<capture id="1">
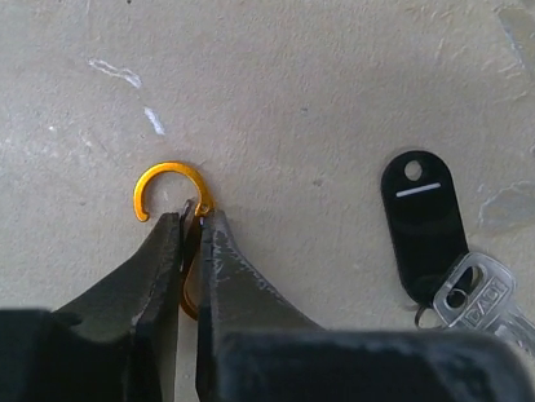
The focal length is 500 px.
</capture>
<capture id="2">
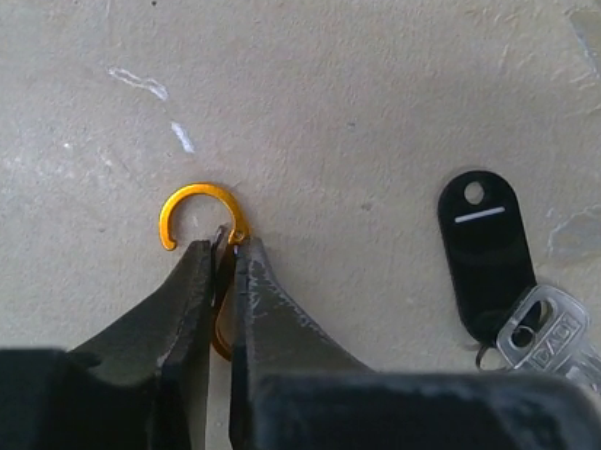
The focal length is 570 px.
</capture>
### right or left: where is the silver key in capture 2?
right

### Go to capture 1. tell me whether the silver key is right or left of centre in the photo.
right

